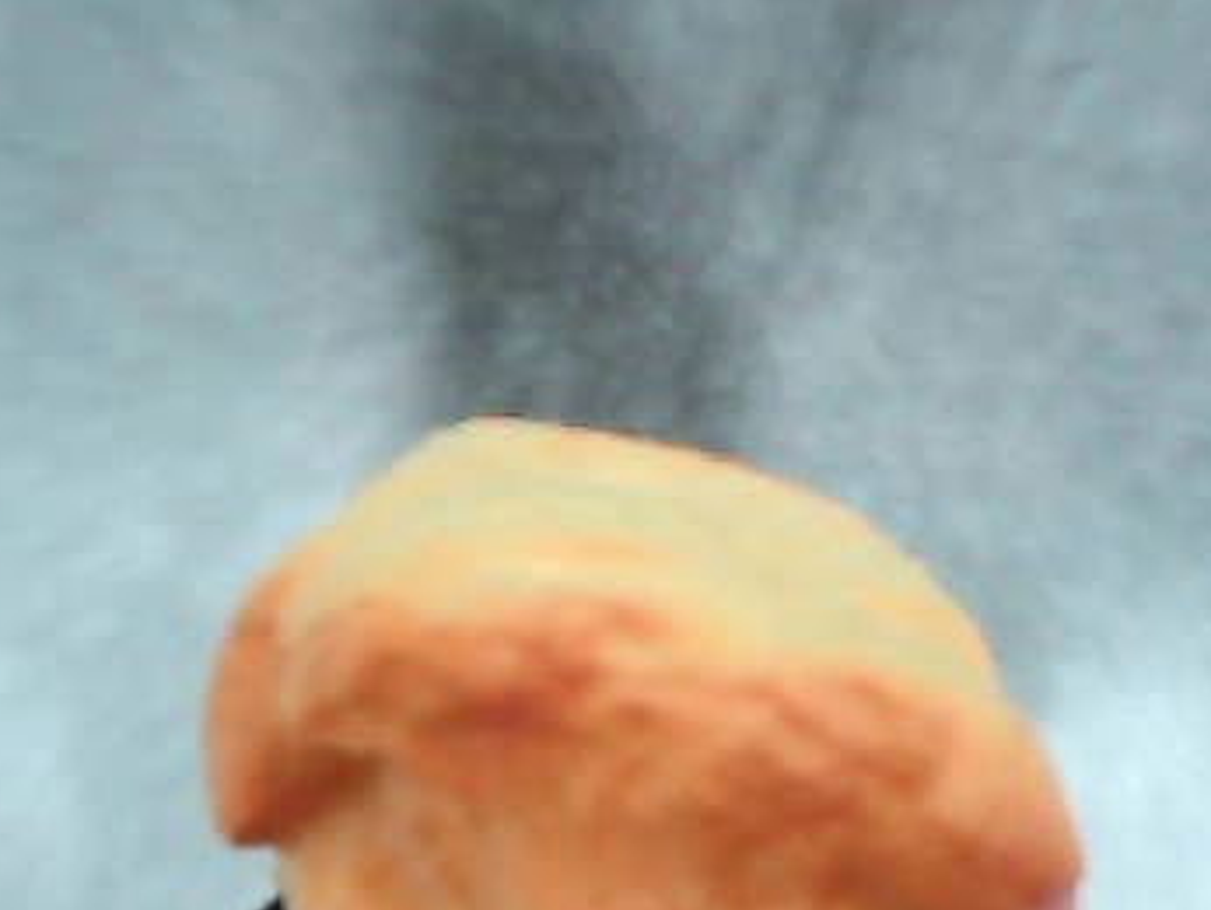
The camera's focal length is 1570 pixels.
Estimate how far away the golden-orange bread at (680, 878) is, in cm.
8.4
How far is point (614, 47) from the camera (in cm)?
12.0
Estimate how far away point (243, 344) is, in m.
0.13
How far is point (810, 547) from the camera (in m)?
0.10
